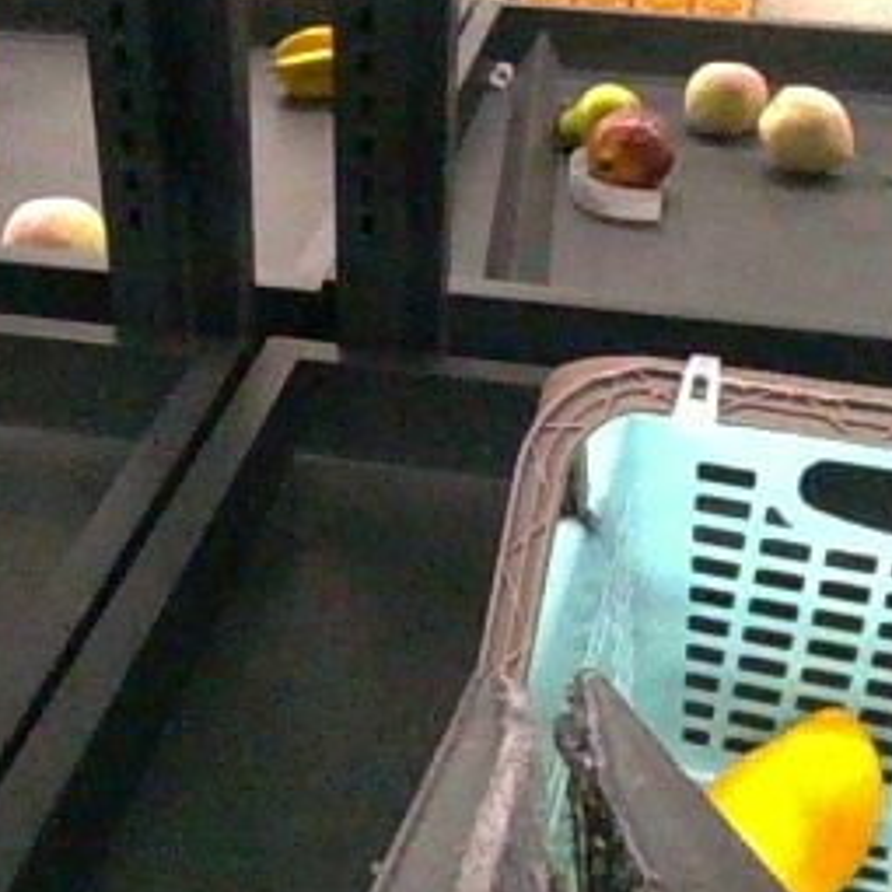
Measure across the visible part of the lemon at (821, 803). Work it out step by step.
Actual span: about 5.6 cm
Endpoints: (770, 745), (867, 856)
Apparent span = sqrt((867 - 770)^2 + (856 - 745)^2) = 147 px
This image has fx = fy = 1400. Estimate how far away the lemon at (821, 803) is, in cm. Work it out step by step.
Depth = focal length * actual span / apparent span = 1400 * 5.6 / 147 = 53.3 cm
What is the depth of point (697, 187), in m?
1.283
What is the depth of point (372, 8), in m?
0.772
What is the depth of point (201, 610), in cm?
71.5
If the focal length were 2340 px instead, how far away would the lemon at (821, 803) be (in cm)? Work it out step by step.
Depth = focal length * actual span / apparent span = 2340 * 5.6 / 147 = 89.1 cm
